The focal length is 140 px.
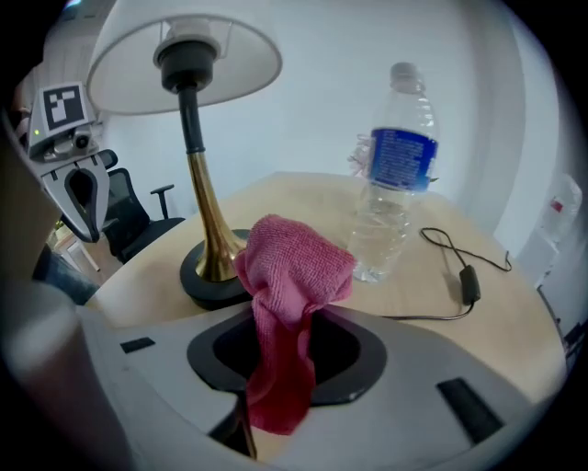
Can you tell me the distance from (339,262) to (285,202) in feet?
1.152

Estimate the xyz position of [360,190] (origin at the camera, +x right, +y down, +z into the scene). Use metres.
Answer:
(0.290, -0.175, 0.513)

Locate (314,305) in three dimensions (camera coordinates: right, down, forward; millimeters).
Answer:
(16, 45, 81)

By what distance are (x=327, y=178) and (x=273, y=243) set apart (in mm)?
673

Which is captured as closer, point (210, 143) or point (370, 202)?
point (370, 202)

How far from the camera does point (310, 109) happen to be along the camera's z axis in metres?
0.566

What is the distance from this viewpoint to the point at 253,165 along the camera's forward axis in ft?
2.706

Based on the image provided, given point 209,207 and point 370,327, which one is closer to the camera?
point 370,327

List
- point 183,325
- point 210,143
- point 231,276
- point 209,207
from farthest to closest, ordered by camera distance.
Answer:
point 210,143 > point 231,276 > point 209,207 > point 183,325

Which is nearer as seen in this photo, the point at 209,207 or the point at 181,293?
the point at 209,207

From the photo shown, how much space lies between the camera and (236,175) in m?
0.895

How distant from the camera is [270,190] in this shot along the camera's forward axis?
50.3cm

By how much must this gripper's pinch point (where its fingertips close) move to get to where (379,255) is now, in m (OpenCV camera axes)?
(0.113, -0.028, 0.038)

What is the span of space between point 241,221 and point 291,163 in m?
0.593

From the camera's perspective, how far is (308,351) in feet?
0.262

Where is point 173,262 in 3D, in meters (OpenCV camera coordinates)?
(-0.214, 0.053, 0.208)

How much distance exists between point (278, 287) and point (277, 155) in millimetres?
841

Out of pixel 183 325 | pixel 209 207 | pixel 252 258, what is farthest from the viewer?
pixel 209 207

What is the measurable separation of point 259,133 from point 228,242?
82.4cm

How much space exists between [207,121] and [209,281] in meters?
1.112

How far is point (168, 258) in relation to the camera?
0.216m

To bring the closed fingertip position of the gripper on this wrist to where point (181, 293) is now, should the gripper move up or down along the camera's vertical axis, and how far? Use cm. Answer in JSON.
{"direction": "down", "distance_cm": 3.3}

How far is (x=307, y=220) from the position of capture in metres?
0.321

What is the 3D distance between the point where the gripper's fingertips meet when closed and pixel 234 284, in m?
0.069

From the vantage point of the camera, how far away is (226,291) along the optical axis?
0.142 m

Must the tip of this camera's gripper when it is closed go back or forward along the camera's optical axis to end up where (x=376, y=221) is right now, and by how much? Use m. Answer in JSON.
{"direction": "forward", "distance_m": 0.026}

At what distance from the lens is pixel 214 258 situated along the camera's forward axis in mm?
146
